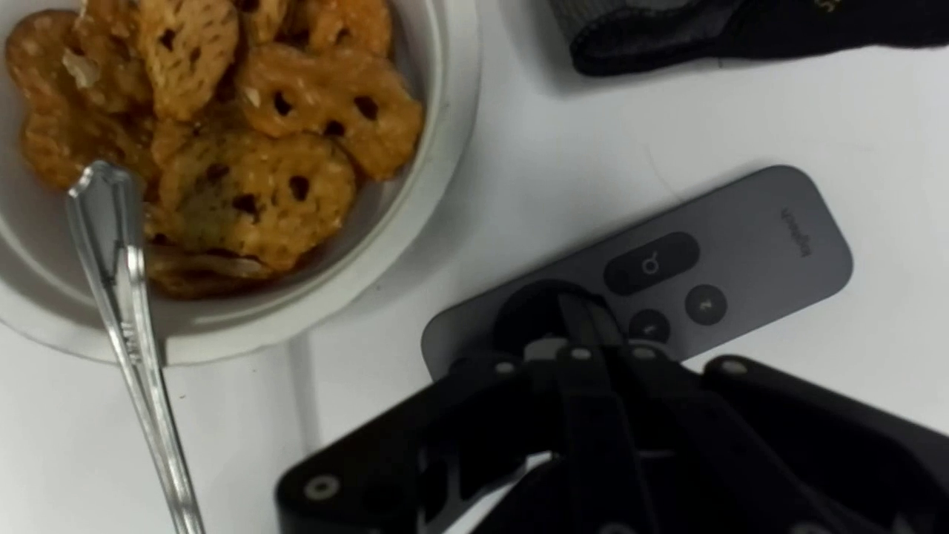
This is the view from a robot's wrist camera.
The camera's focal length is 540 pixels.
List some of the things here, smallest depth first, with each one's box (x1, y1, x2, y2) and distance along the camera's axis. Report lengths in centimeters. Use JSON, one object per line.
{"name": "white bowl", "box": [0, 0, 480, 365], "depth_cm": 13.9}
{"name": "pretzel crisp", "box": [21, 107, 158, 190], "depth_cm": 15.3}
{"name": "pretzel crisp", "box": [5, 10, 79, 111], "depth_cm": 15.6}
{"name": "pretzel crisp", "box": [146, 245, 276, 300], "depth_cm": 15.7}
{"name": "pretzel crisp", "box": [237, 44, 423, 181], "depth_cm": 16.0}
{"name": "pretzel crisp", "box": [138, 0, 239, 122], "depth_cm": 16.0}
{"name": "pretzel crisp", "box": [159, 130, 356, 272], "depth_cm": 16.4}
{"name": "pretzel crisp", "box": [62, 0, 152, 113], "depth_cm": 16.8}
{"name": "gray remote control", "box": [422, 167, 853, 379], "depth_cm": 17.8}
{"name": "pretzel crisp", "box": [151, 101, 248, 168], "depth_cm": 17.8}

